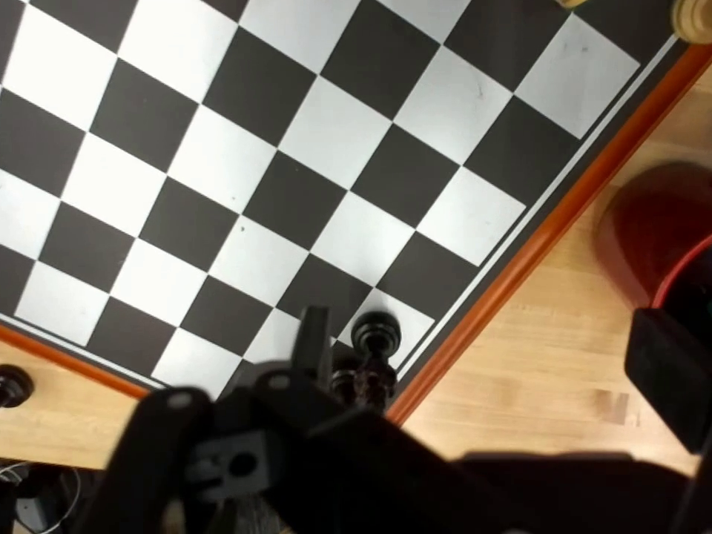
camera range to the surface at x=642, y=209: 25.9 cm
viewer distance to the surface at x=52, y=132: 26.2 cm
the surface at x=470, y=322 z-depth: 29.9 cm
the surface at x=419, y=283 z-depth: 28.8 cm
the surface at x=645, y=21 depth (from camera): 22.7 cm
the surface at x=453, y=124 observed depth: 25.0 cm
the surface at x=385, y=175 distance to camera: 26.3 cm
